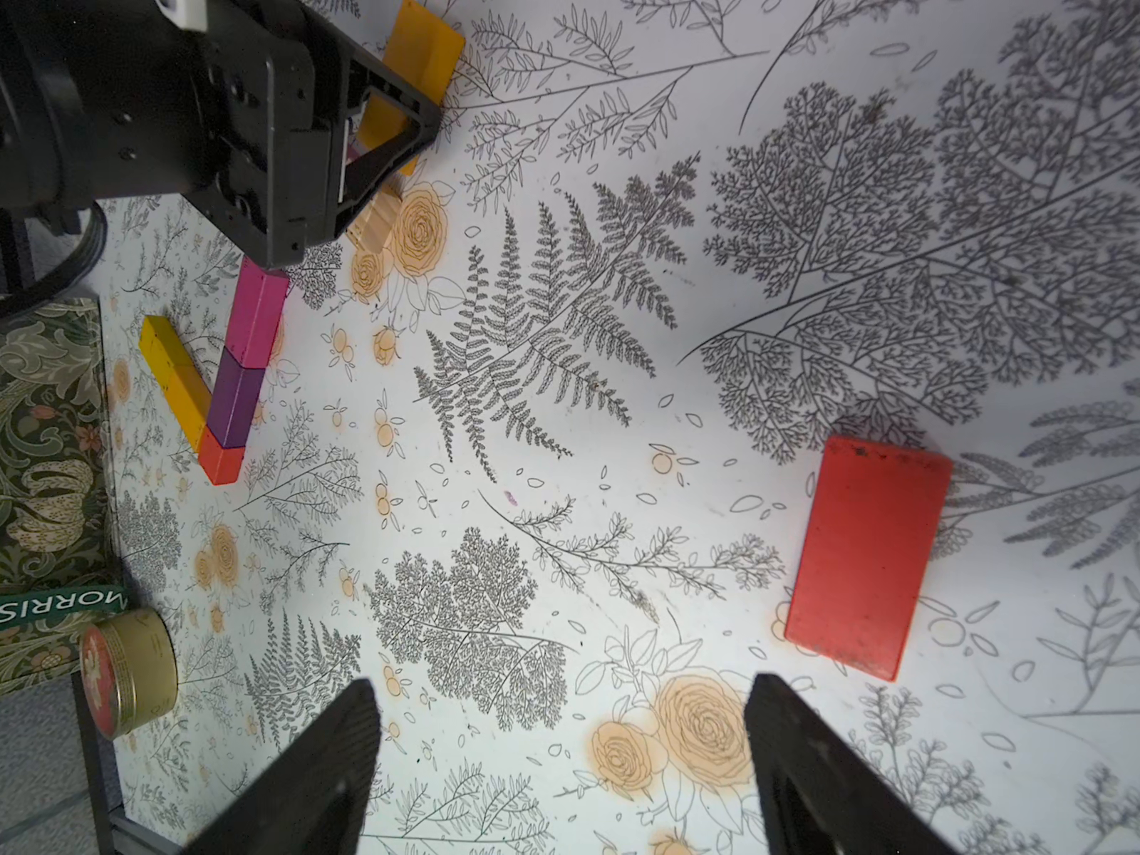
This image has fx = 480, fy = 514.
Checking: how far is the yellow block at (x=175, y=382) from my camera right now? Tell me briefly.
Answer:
Somewhere near 14.1 inches.
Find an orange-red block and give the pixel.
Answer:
(x=222, y=461)
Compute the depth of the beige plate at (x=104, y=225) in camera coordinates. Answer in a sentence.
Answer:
I can't see the beige plate here.
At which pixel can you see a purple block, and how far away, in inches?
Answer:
(x=236, y=404), 12.5 inches
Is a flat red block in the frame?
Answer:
yes
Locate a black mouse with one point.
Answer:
This photo doesn't show any black mouse.
